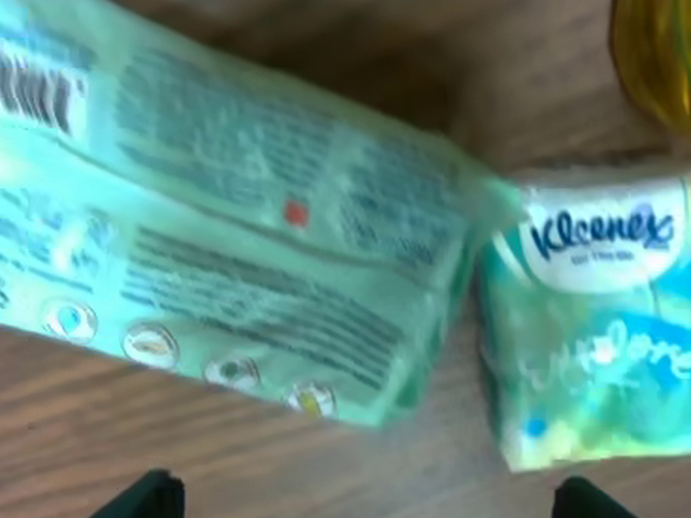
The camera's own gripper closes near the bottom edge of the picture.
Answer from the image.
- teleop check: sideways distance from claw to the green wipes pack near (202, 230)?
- left: 38 millimeters
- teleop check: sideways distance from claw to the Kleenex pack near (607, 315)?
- right: 49 millimeters
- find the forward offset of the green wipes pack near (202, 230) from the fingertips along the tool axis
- 47 millimeters
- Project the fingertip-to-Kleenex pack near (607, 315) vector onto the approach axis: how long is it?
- 48 millimeters
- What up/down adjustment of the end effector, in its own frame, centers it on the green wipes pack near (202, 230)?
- up: 29 millimeters
